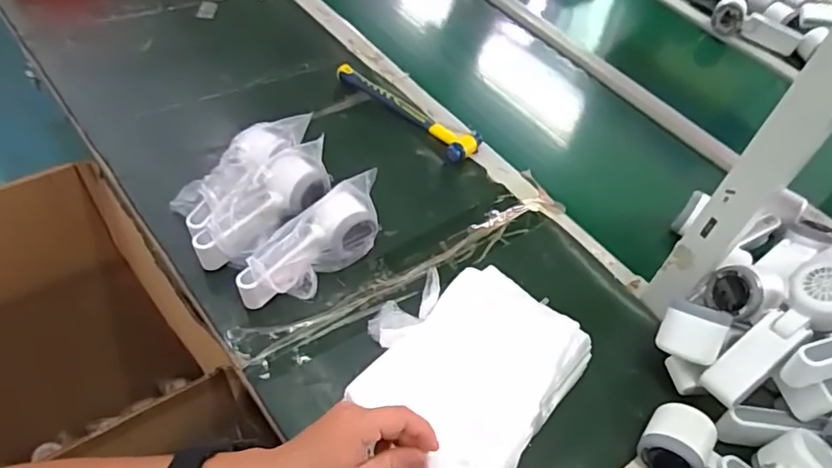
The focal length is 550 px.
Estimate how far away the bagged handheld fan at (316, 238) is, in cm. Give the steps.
Endpoints: (236, 286), (377, 172)
Real span ≈ 19.2 cm
Span in pixels = √((377 − 236)² + (286 − 172)²) = 181 px
Depth = focal length × real span ÷ span in pixels = 550 × 19.2 ÷ 181 = 58.3 cm
